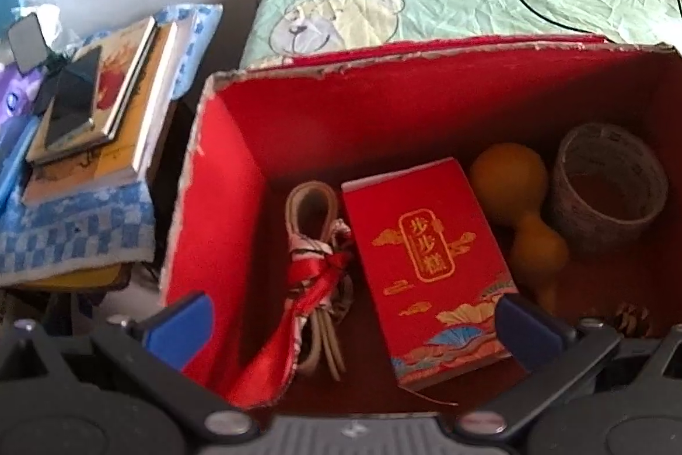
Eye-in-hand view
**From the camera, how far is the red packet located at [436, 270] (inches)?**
9.7in

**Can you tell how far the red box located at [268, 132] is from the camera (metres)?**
0.280m

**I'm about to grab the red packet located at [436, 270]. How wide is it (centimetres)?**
7.9cm

